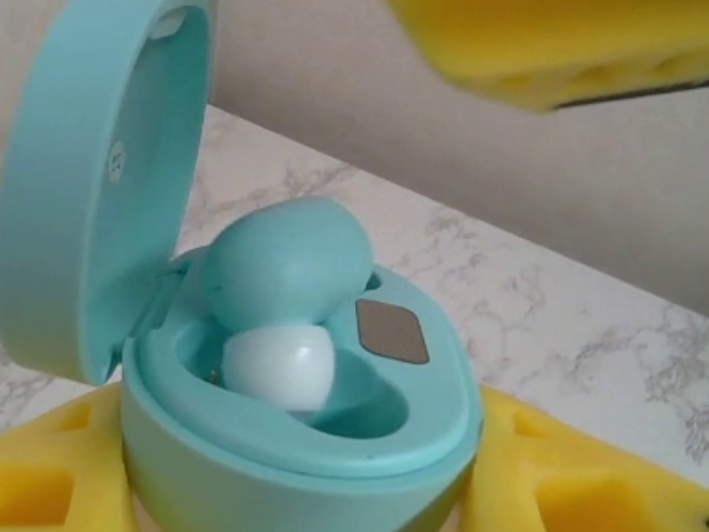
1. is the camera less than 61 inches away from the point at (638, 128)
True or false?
true
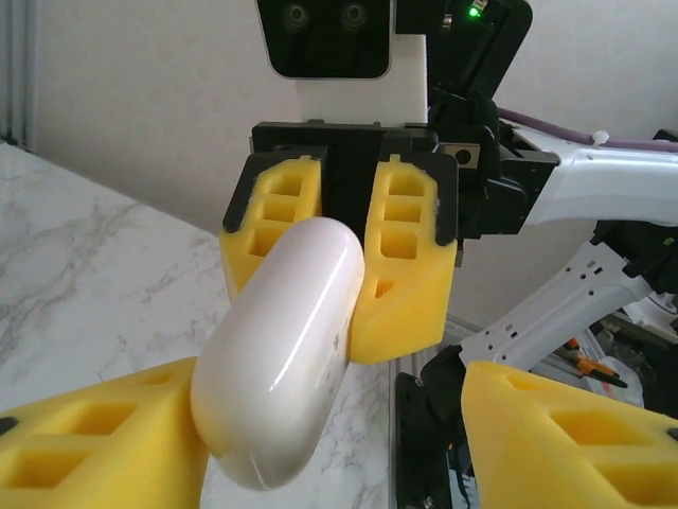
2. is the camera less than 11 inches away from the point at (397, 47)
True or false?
true
